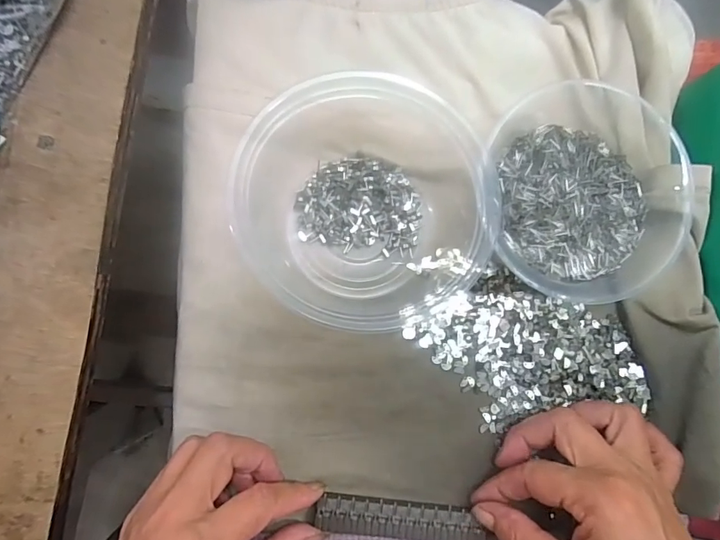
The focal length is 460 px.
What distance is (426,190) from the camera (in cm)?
28.8

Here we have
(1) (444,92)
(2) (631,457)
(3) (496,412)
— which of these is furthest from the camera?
(1) (444,92)

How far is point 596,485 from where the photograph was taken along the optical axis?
0.209m

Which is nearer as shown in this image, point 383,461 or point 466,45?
point 383,461

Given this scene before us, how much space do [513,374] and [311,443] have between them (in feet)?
0.417

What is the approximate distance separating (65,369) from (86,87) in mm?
150

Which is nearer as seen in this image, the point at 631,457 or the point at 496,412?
the point at 631,457

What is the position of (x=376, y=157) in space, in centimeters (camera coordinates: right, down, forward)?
(1.1, -7.0, 28.8)

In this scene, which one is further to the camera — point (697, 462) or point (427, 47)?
point (427, 47)

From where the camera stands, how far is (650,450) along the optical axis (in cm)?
24.1

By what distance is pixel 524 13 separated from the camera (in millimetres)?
318

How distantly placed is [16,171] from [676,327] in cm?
37.9

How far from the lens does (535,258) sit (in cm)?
26.1

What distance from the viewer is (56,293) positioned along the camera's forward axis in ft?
0.780

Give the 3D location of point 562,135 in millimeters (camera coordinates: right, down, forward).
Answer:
(124, -83, 280)

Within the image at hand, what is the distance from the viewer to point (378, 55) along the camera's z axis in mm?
304

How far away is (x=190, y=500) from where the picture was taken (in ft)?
0.712

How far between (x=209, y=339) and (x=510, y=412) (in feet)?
0.603

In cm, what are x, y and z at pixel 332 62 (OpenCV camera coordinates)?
(-1.8, -13.4, 29.9)

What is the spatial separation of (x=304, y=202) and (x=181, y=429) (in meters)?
0.152

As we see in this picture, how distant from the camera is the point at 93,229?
243 millimetres

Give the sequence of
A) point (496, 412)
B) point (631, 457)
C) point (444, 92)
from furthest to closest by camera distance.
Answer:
point (444, 92)
point (496, 412)
point (631, 457)

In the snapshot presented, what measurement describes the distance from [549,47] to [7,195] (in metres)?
0.339
